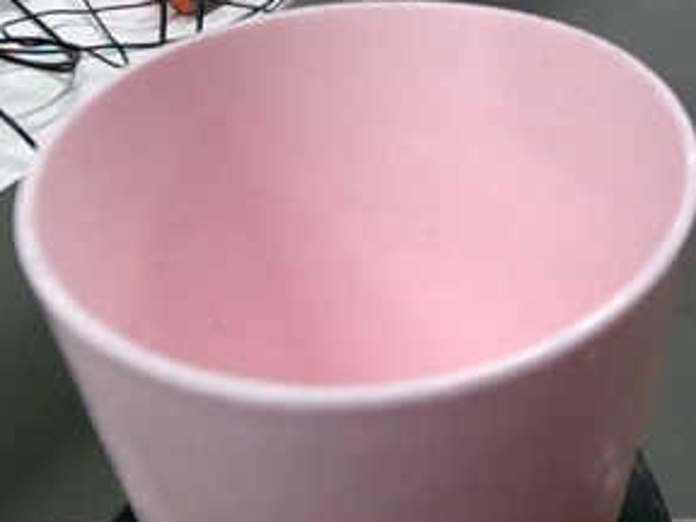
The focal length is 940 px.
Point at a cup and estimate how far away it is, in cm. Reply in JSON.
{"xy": [366, 312], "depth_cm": 15.0}
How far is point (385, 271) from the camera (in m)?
0.147
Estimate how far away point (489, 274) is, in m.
0.145
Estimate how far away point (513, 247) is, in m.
0.141
